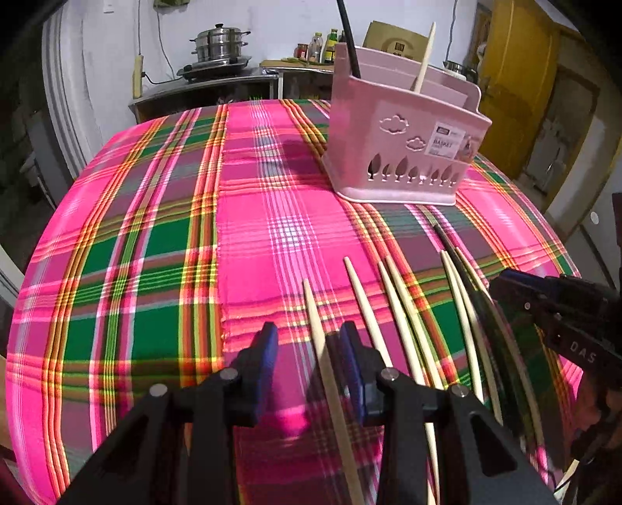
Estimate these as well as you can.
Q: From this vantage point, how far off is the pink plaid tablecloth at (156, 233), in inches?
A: Estimated at 6.6 in.
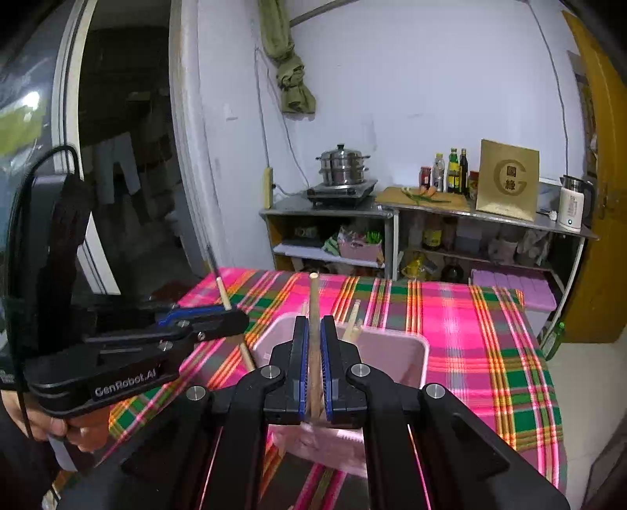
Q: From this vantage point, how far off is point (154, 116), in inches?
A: Estimated at 78.1 in.
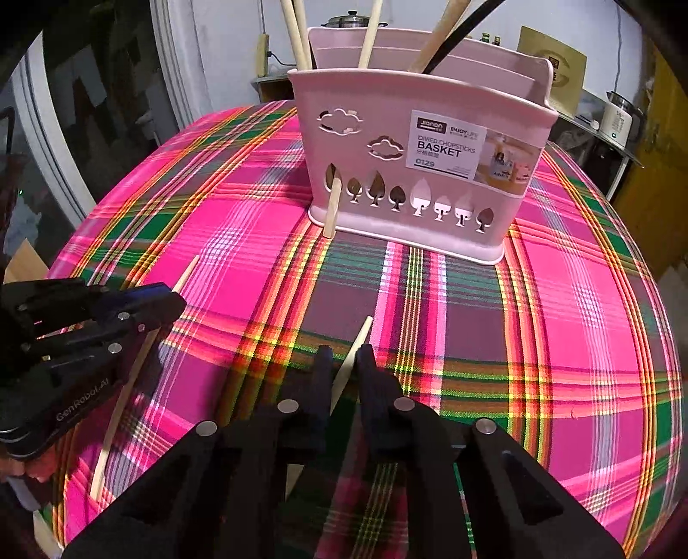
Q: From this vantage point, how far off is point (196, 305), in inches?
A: Estimated at 5.9 in.
